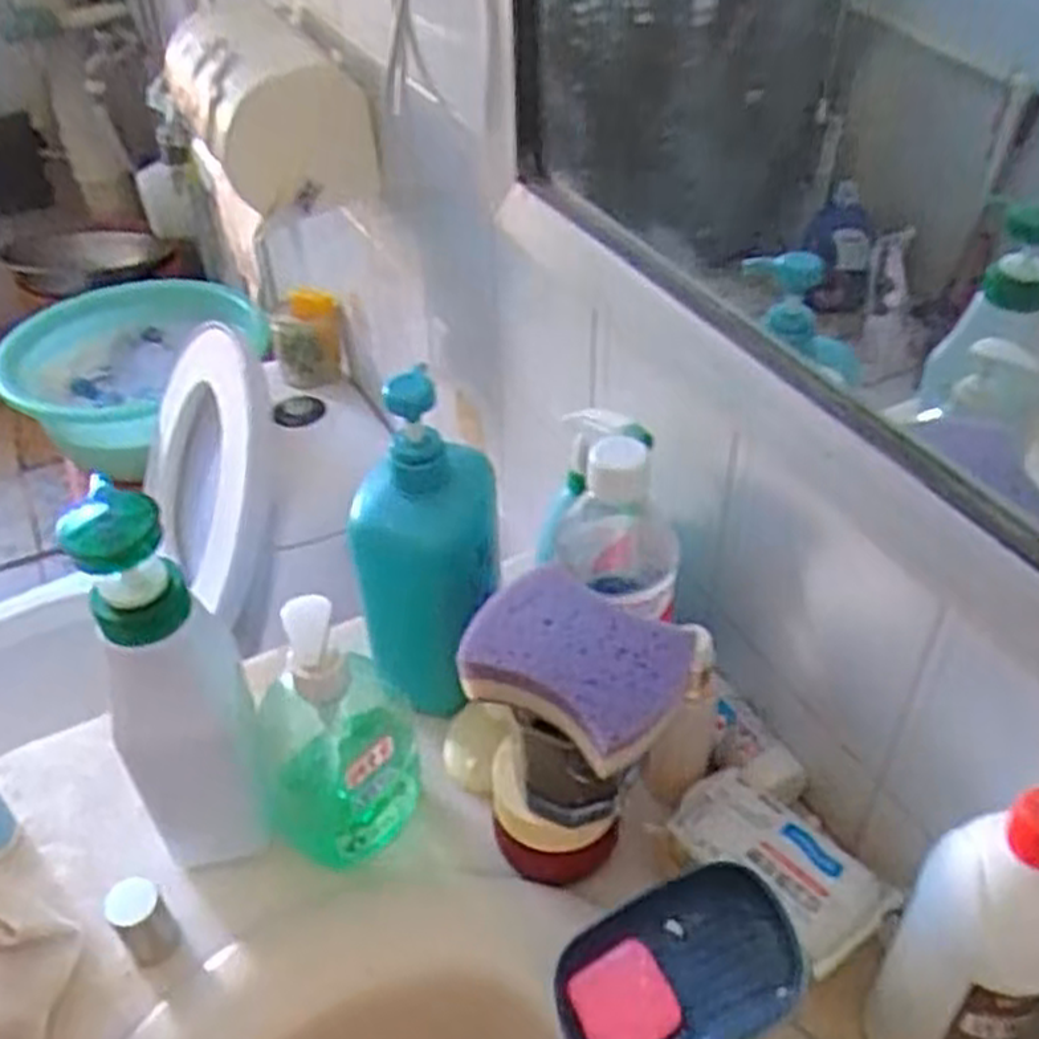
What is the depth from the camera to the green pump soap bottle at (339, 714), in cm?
54.0
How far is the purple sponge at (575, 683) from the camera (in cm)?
47.0
